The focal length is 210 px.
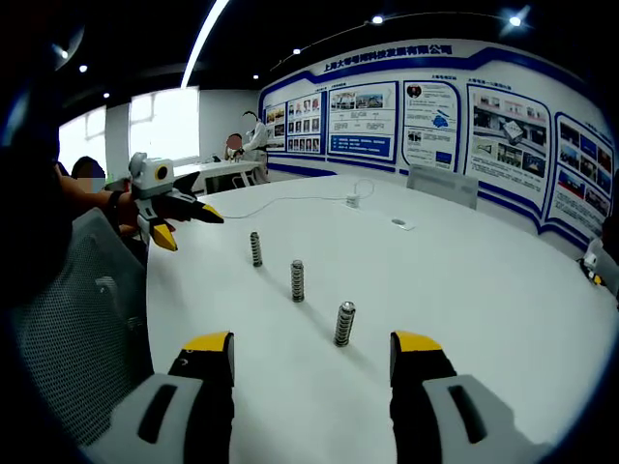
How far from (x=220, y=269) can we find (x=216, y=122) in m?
4.730

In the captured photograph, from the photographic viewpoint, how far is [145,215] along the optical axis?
0.725ft

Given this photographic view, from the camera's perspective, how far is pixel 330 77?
93.66 inches

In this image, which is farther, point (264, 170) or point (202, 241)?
point (264, 170)

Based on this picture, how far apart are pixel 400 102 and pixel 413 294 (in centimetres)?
235.7

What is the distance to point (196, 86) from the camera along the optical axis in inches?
116.78

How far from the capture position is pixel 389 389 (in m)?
0.145

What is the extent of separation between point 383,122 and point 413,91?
565mm

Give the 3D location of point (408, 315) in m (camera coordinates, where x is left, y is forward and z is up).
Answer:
(-0.125, 0.234, -0.101)

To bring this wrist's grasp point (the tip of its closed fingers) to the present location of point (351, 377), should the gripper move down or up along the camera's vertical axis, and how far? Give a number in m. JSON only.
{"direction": "down", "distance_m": 0.072}

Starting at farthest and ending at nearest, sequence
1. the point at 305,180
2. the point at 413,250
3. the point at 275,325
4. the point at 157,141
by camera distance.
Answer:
the point at 157,141, the point at 305,180, the point at 413,250, the point at 275,325

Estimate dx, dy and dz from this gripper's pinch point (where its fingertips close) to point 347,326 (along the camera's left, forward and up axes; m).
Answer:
(-0.029, 0.056, -0.022)

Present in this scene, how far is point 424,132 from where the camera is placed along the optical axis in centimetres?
172.3

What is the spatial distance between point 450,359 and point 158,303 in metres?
0.394

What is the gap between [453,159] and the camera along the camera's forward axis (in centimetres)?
159.2

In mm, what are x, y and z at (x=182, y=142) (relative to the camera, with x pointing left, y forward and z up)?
(2790, 3346, 2059)

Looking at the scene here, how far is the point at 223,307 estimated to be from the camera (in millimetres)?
242

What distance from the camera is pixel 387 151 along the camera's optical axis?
85.31 inches

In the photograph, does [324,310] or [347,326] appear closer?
[347,326]

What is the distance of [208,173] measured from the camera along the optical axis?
193.9 centimetres

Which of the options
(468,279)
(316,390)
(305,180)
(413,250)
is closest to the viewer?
(316,390)

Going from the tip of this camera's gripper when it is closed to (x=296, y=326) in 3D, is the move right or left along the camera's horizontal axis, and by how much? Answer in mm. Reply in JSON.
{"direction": "left", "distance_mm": 24}

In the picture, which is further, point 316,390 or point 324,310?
point 324,310

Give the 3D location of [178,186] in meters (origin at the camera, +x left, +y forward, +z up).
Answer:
(0.448, 0.556, 0.176)

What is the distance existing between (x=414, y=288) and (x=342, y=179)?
37.53 inches

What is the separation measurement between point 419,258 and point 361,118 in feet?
8.251

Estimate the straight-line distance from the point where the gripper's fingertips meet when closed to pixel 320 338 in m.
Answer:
0.096
